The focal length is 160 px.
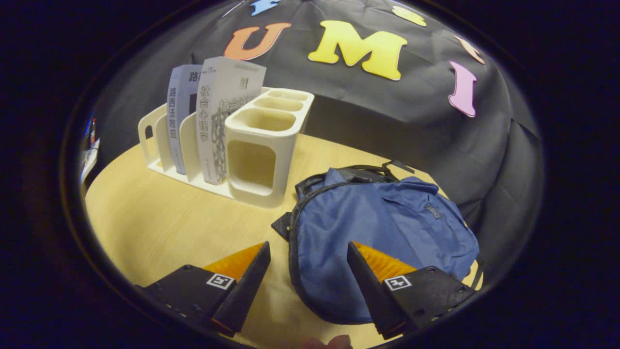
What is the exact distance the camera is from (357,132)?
590 millimetres

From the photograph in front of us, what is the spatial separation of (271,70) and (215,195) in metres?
0.65

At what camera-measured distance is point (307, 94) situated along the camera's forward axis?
0.34 metres

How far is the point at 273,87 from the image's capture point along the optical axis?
0.55 m

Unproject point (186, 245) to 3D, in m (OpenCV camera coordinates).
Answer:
(-0.195, 0.103, 0.185)

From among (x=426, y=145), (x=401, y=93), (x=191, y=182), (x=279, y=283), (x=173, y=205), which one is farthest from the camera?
(x=426, y=145)

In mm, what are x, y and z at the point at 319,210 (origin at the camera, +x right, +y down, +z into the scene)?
(20, 37, 252)

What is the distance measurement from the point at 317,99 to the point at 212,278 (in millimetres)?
676

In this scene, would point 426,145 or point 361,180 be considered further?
point 426,145

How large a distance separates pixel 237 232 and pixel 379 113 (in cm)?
62.9

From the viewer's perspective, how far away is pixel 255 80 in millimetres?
246

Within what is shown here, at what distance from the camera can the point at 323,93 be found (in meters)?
0.53

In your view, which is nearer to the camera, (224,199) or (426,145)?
(224,199)

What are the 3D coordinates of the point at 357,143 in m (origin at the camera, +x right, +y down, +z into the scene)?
(0.211, -0.219, 0.623)

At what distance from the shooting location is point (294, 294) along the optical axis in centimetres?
16.9

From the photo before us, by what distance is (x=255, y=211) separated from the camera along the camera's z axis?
0.901 feet

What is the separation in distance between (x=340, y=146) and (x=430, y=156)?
0.42 meters

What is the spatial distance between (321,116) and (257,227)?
549mm

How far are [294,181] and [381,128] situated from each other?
17.48 inches

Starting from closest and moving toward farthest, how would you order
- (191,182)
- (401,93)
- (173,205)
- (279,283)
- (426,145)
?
(279,283) < (173,205) < (191,182) < (401,93) < (426,145)

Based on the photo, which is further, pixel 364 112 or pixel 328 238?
pixel 364 112

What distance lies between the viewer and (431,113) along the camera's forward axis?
16.56 inches

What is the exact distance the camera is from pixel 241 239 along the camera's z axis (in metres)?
0.22
